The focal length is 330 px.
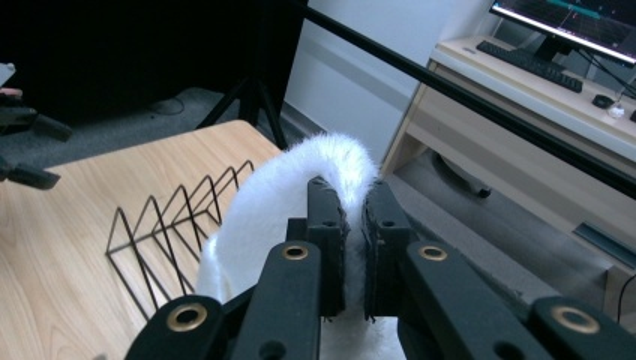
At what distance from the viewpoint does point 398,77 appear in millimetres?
1454

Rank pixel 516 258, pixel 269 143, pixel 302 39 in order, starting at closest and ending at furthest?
pixel 269 143, pixel 516 258, pixel 302 39

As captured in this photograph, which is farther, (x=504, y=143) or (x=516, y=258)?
(x=516, y=258)

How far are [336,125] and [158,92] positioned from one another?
934mm

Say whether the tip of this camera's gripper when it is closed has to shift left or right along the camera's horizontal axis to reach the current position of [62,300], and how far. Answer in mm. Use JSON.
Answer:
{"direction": "left", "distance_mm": 321}

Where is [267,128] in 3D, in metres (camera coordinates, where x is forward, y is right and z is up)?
(1.903, -0.290, 0.300)

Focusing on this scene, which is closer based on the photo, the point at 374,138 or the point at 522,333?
the point at 522,333

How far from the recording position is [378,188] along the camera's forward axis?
106 millimetres

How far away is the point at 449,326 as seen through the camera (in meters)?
0.05

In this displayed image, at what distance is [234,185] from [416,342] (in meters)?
0.58

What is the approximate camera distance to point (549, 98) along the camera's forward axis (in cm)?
111.3

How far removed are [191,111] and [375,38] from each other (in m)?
1.06

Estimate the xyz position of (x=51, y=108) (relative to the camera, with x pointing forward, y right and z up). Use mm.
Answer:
(1345, -1106, 295)

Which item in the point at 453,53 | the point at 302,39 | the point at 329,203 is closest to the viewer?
the point at 329,203

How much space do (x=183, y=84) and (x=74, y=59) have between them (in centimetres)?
50.3

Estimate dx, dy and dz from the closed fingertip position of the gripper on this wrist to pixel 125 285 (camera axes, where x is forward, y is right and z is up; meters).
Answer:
(0.315, -0.263, -0.134)

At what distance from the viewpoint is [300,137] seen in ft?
6.29

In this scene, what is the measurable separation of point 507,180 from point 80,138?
6.099 ft

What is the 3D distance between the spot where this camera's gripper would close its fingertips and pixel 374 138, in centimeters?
159.4

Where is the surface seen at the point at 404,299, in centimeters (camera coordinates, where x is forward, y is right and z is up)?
(7.7, 2.0, -2.8)

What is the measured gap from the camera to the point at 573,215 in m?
1.22

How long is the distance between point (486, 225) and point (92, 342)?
1.73 m

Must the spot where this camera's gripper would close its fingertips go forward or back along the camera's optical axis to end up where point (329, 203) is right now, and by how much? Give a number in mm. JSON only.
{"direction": "back", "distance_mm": 20}

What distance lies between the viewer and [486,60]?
1.26 meters

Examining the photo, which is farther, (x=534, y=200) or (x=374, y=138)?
(x=374, y=138)

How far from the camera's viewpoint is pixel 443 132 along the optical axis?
1441 mm

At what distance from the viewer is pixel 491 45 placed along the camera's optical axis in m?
1.39
